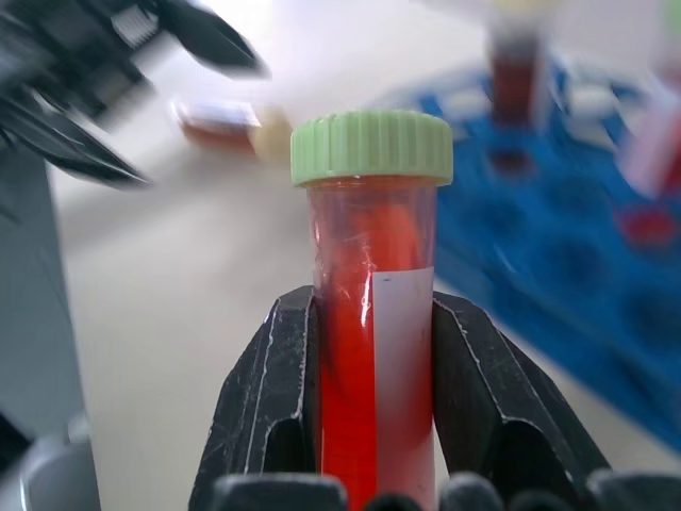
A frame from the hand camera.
How far back from the lens is point (322, 397)?
[a] 83 millimeters
[b] 41 millimeters
Answer:
a
Work out whether the tube at pixel (374, 318) or point (61, 137) is the more distant one.
[a] the tube at pixel (374, 318)
[b] point (61, 137)
Answer:
b
Which is at less depth: point (125, 69) or point (325, 358)?
[a] point (125, 69)
[b] point (325, 358)
Answer:
b
